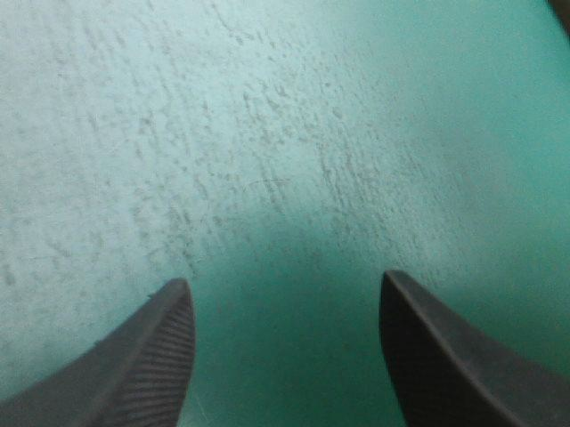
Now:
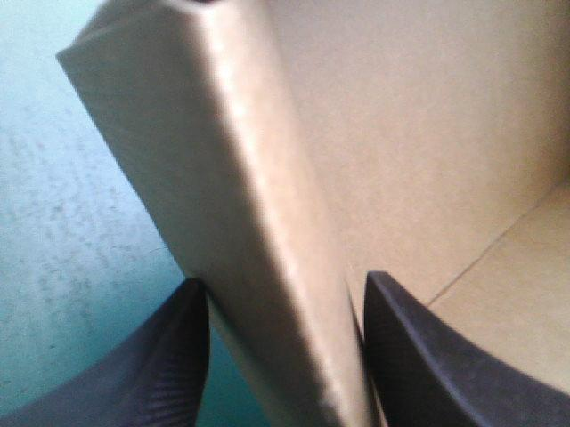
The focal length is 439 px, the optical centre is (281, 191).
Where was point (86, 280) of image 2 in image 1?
[191, 212]
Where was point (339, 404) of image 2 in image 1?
out of view
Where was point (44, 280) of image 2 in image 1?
[143, 208]
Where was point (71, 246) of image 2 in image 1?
[169, 170]
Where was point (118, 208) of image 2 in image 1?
[214, 131]
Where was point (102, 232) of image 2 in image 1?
[201, 157]
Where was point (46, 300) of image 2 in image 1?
[149, 232]
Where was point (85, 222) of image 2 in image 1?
[181, 143]
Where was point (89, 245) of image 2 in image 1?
[188, 170]
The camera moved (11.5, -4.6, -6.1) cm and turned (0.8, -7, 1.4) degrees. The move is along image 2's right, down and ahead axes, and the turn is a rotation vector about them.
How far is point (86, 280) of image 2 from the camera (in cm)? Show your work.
Match in image 1: (191, 212)
Lens distortion: small
Without the rotation = (191, 212) rotated by (-0.8, 7, -1.4) degrees = (246, 219)
Shift in x = 246 - 86 = 160 px
Pixels from centre = 246 - 281 = -35 px
Depth = (focal length * move right - pixels from centre * move ahead) / shift = (439 * 11.5 - (-35) * (-6.1)) / 160 = (5048.5 - 213.5) / 160 = 4835 / 160 = 30.2 cm
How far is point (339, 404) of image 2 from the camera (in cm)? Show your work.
Match in image 1: out of view, so can't triangulate
Depth by eye ≈ 9.5 cm
